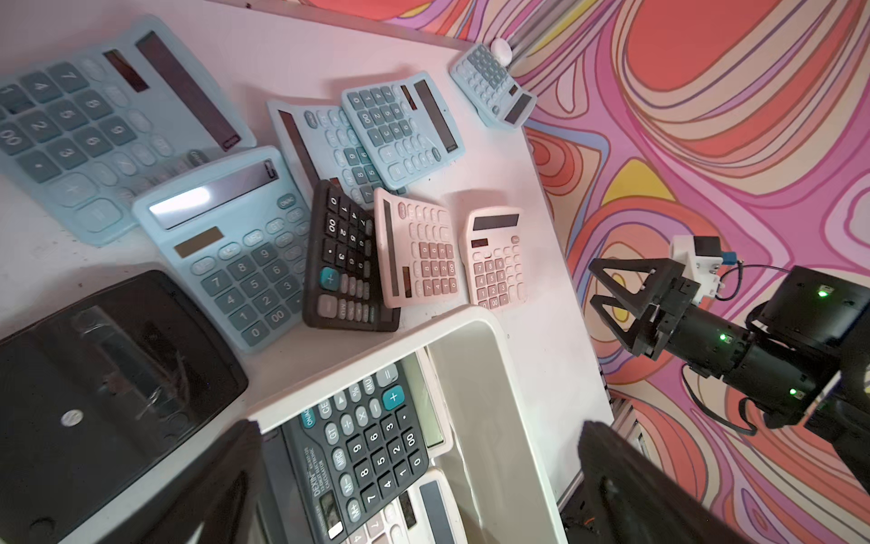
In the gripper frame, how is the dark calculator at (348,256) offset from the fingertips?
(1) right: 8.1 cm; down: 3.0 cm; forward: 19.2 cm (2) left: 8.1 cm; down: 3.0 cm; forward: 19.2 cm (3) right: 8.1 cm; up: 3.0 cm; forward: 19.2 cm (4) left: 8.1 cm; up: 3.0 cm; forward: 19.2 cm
(2) left: 8.1 cm; down: 3.0 cm; forward: 19.2 cm
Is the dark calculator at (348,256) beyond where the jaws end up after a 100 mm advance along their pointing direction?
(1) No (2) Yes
(2) Yes
